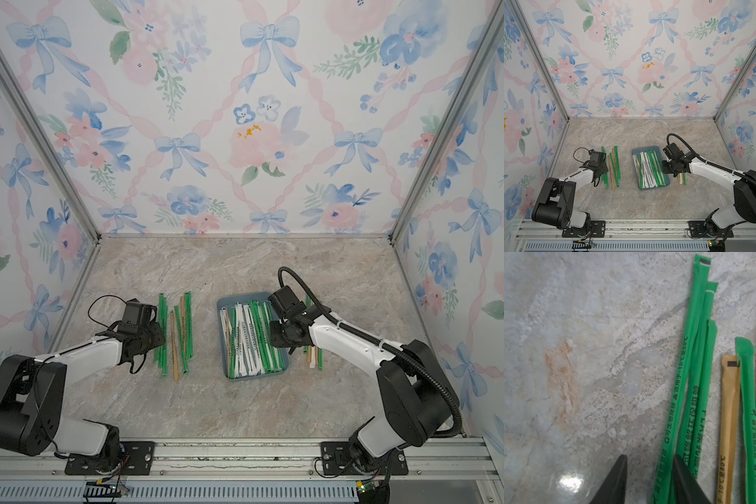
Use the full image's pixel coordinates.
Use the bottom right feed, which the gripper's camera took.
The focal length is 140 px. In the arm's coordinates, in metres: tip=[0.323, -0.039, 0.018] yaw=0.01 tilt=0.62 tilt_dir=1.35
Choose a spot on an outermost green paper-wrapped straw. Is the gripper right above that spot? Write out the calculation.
Outermost green paper-wrapped straw: at (678, 382)
Spot straight below the gripper: (650, 456)
Gap right in the picture ≈ 0.020 m
Gap up in the picture ≈ 0.049 m
Picture right, in the arm's axes = (cos(yaw), sin(yaw)) = (cos(0.01), sin(0.01)) = (1.000, 0.010)
Picture up, in the arm's axes = (-sin(yaw), cos(yaw)) = (-0.010, 1.000)
Move = gap right * picture right + gap up * picture up = 0.020 * (1.000, 0.010) + 0.049 * (-0.010, 1.000) = (0.020, 0.049) m
New position = tip + move = (0.323, -0.039) + (0.020, 0.049) = (0.343, 0.010) m
Length of the move = sqrt(0.020^2 + 0.049^2) = 0.053 m
Lined up (within 0.02 m)? 0.053 >= 0.02, so no
